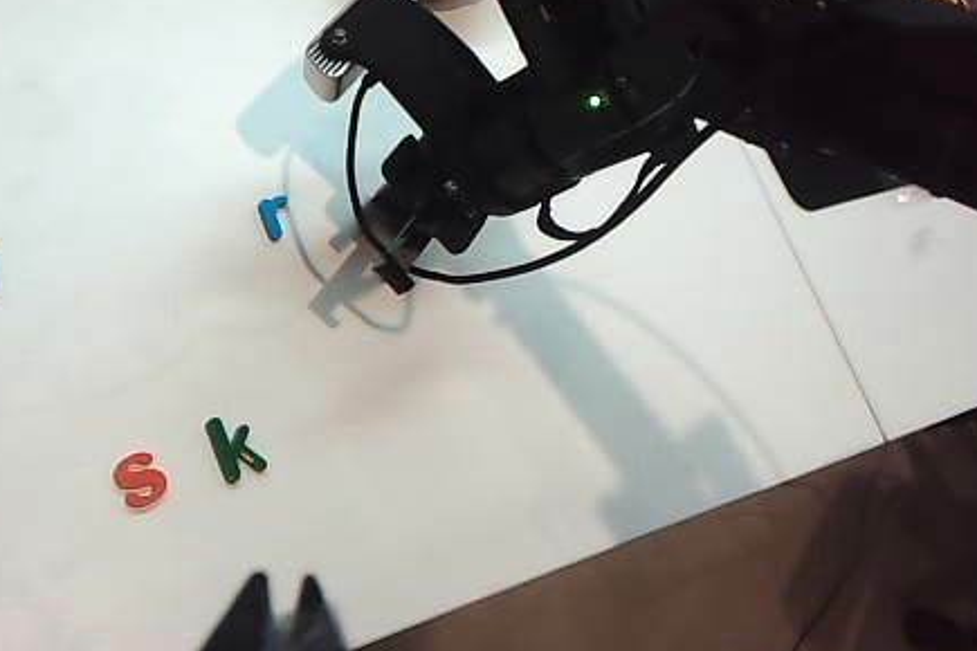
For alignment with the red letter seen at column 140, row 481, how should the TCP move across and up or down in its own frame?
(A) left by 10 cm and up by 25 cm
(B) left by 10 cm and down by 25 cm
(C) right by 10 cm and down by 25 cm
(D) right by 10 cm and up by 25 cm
B
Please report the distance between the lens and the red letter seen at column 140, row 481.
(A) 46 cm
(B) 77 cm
A
